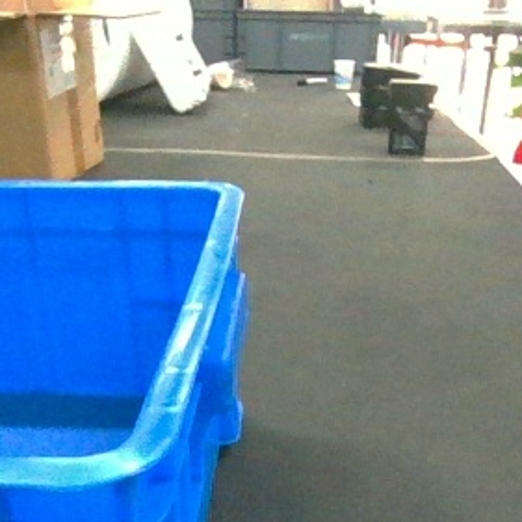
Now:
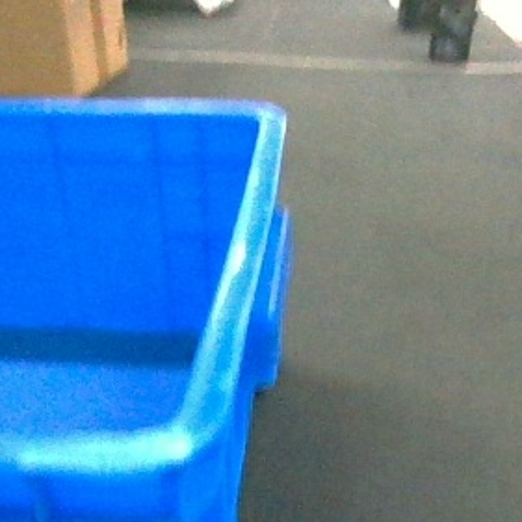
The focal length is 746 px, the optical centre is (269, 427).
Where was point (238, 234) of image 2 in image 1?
[194, 289]
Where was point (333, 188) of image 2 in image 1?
[297, 266]
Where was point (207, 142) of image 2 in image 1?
[170, 214]
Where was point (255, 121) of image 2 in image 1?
[215, 195]
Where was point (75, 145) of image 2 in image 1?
[46, 219]
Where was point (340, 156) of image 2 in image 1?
[304, 237]
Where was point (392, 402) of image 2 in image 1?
[353, 458]
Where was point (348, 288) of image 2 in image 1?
[311, 355]
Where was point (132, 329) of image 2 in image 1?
[101, 393]
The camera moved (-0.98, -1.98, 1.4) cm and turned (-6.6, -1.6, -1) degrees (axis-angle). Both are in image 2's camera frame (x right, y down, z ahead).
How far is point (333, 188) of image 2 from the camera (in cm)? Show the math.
In image 1: (297, 266)
Lens distortion: small
With the camera's turn undone = (297, 266) rotated by (6.6, 1.6, 1) degrees = (323, 174)
Parallax in y = 174 − 188 = -14 px
Pixels from centre = 174 − 427 = -253 px
Depth = (focal length × move down − pixels from centre × move ahead) / parallax = (746 × (-1.98) − (-253) × 1.4) / (-14) = (-1477.08 − (-354.2)) / (-14) = -1122.88 / (-14) = 80.2 cm
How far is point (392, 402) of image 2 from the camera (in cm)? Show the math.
In image 1: (353, 458)
Lens distortion: small
With the camera's turn undone = (353, 458) rotated by (6.6, 1.6, 1) degrees = (375, 374)
Parallax in y = 374 − 402 = -28 px
Pixels from centre = 374 − 427 = -53 px
Depth = (focal length × move down − pixels from centre × move ahead) / parallax = (746 × (-1.98) − (-53) × 1.4) / (-28) = (-1477.08 − (-74.2)) / (-28) = -1402.88 / (-28) = 50.1 cm
